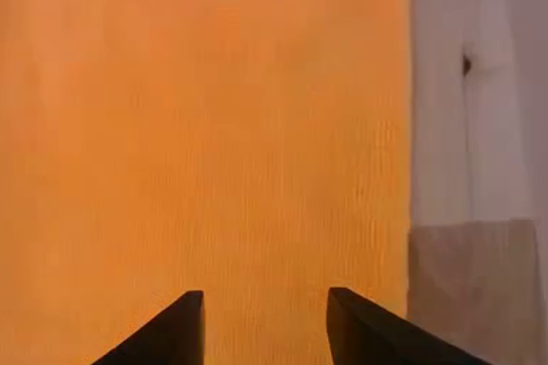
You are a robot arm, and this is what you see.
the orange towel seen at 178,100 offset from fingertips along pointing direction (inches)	3.5
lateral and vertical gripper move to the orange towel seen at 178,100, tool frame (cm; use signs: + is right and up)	-2.7, 4.2
